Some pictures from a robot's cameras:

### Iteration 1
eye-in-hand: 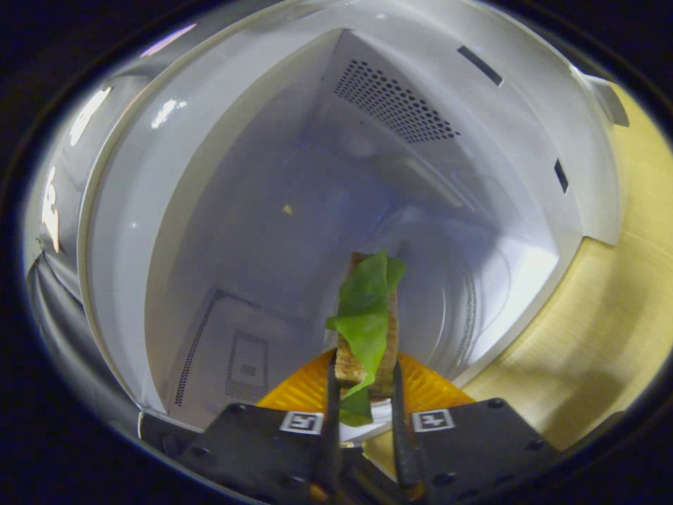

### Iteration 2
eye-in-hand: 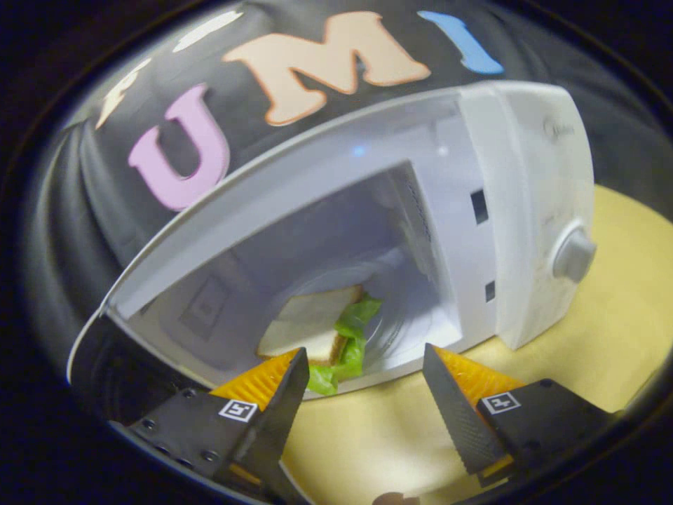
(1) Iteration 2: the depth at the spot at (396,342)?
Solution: The camera is 7.9 inches from the spot at (396,342).

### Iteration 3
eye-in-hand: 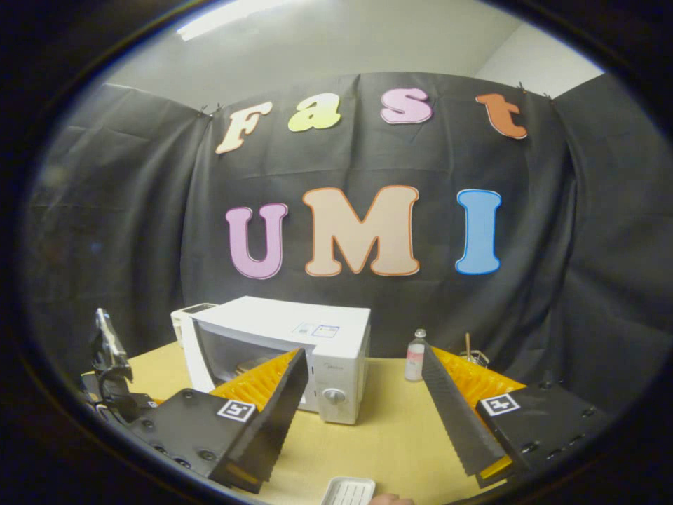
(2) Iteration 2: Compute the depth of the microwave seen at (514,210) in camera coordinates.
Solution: It's roughly 3.5 inches from the lens.
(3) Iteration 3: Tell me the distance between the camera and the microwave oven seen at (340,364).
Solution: Approximately 13.7 inches.
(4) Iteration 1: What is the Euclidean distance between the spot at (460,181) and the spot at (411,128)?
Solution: Close to 2.0 inches.
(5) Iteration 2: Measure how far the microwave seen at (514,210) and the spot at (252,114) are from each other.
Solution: 18.6 inches
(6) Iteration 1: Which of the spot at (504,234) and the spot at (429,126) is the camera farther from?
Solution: That's the spot at (504,234).
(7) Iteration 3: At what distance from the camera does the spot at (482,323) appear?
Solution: Roughly 24.1 inches.
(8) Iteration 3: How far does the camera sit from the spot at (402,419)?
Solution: About 14.8 inches from the camera.
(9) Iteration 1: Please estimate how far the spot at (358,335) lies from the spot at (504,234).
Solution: 5.5 inches
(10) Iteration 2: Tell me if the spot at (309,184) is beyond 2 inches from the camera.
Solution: yes
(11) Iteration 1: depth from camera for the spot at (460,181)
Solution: Roughly 4.7 inches from the viewpoint.
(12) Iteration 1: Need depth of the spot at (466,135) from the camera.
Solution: Roughly 2.8 inches from the viewpoint.
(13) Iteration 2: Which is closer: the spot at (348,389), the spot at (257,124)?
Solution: That's the spot at (348,389).
